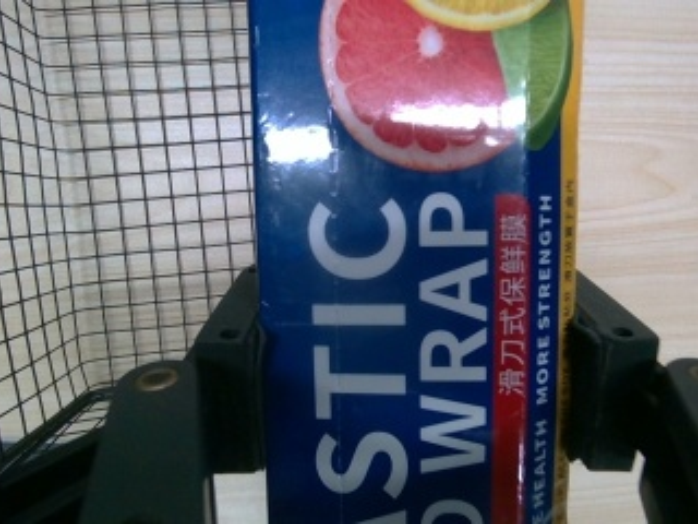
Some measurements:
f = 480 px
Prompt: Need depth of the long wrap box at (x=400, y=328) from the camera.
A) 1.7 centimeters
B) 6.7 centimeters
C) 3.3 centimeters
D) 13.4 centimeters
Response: B

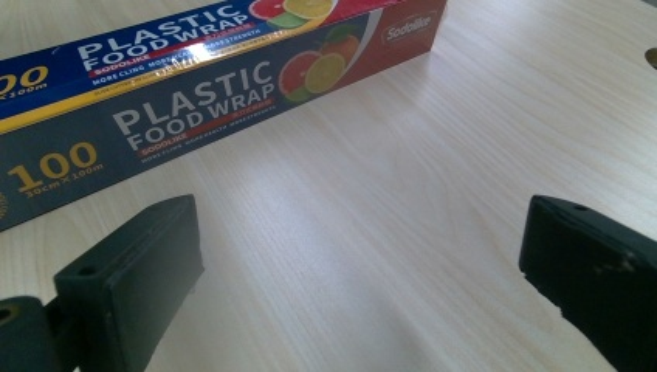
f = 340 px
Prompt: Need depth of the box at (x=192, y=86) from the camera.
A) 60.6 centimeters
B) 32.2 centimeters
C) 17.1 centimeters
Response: C

